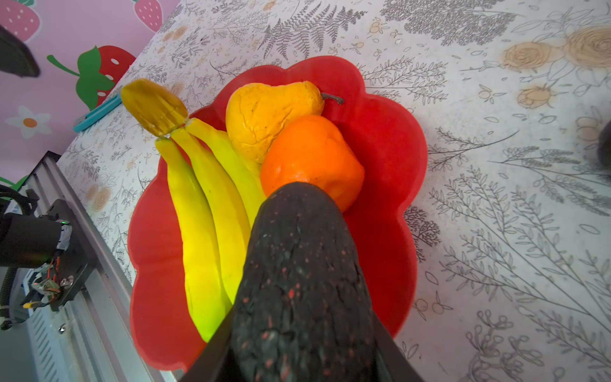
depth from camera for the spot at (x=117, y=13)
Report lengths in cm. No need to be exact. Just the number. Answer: 51
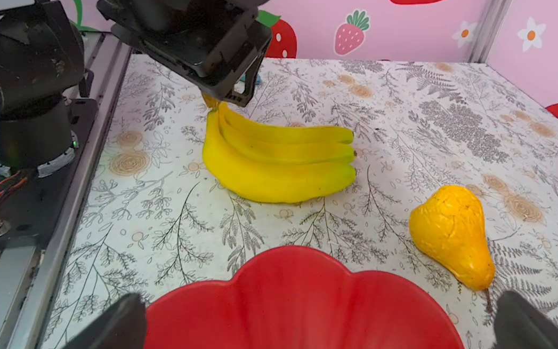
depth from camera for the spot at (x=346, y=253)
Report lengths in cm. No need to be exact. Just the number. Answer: 35
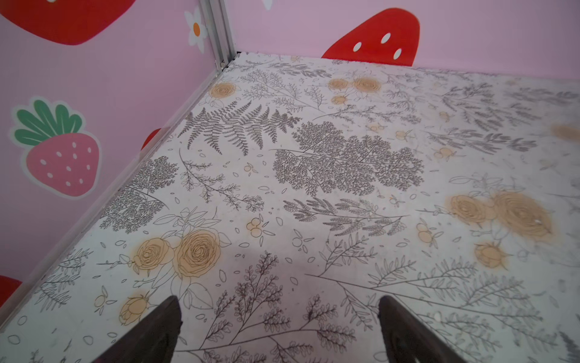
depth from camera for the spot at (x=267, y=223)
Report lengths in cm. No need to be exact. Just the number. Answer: 18
